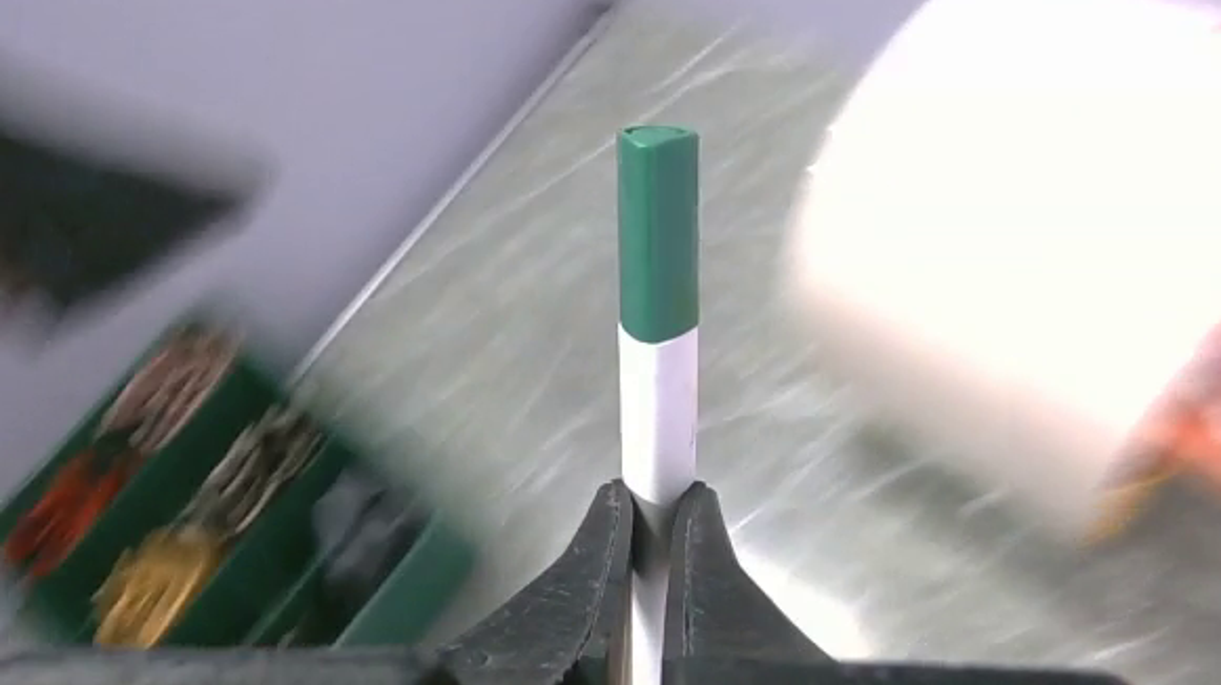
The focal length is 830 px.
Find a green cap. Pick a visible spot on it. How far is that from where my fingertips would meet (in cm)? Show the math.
Where the fingertips would meet: at (659, 506), depth ~ 14.9 cm
Green cap: at (656, 156), depth ~ 10.8 cm
Ahead = object depth - fingertip depth = 10.8 - 14.9 = -4.1 cm
Right of the fingertips ~ 0.1 cm
Down from the fingertips ~ -5.1 cm
Straight-line distance = sqrt(ahead**2 + right**2 + down**2) = sqrt((-4.1)**2 + 0.1**2 + (-5.1)**2) = 6.5 cm
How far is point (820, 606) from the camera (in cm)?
50.6
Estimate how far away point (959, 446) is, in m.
0.382
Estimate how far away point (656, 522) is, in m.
0.130
